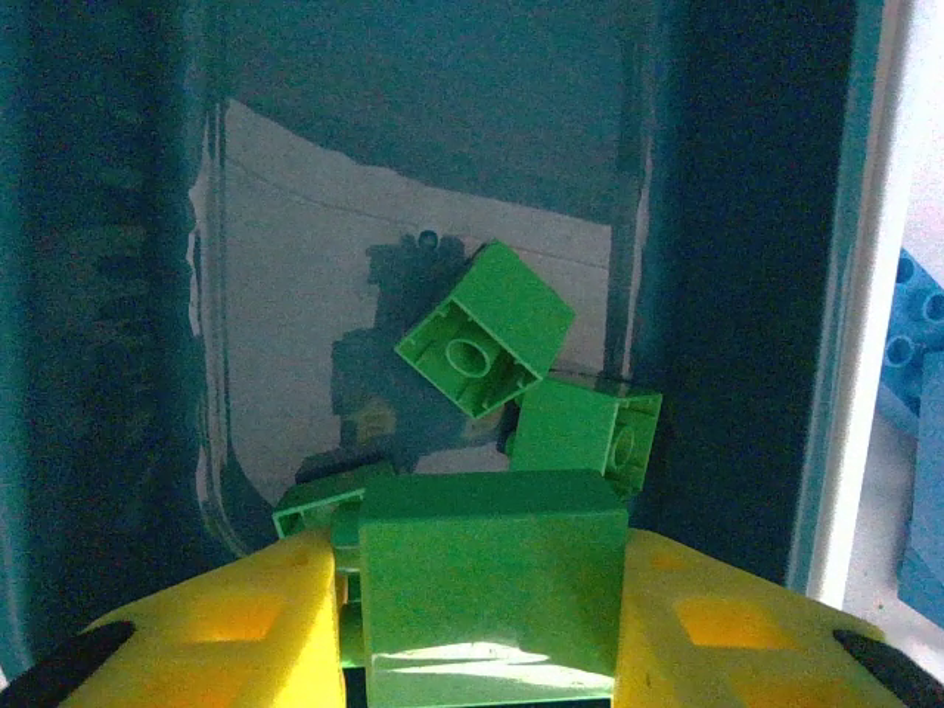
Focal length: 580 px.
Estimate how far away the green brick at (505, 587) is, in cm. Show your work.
Real span ≈ 3.5 cm
Edge pixels: (363, 593), (619, 584)
Span in pixels = √((619 - 363)² + (593 - 584)²) = 256 px
Depth = focal length · real span / span in pixels = 580 · 3.5 / 256 = 7.9 cm
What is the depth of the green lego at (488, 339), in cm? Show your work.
Real span ≈ 4.1 cm
Edge pixels: (443, 391), (542, 280)
Span in pixels = √((542 - 443)² + (391 - 280)²) = 149 px
Depth = focal length · real span / span in pixels = 580 · 4.1 / 149 = 16.0 cm
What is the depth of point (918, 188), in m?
0.182
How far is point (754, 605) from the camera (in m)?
0.068
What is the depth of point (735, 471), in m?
0.140
